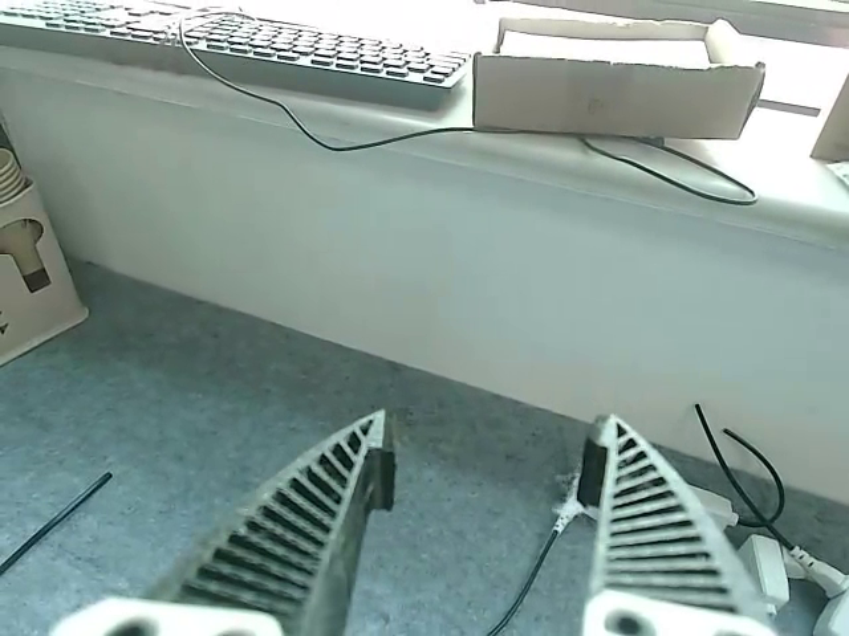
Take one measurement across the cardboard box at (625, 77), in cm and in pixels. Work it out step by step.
True size ≈ 18.1 cm
Edge pixels: (473, 74), (762, 81)
Size in the image = √((762 − 473)² + (81 − 74)²) = 289 px
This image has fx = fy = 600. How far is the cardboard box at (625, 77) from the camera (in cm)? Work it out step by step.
Depth = focal length × true size / size in the image = 600 × 18.1 / 289 = 37.6 cm
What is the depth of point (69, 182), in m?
0.66
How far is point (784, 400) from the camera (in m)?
0.47
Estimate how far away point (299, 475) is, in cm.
10.5
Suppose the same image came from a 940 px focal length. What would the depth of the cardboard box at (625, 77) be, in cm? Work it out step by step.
Depth = focal length × true size / size in the image = 940 × 18.1 / 289 = 58.9 cm
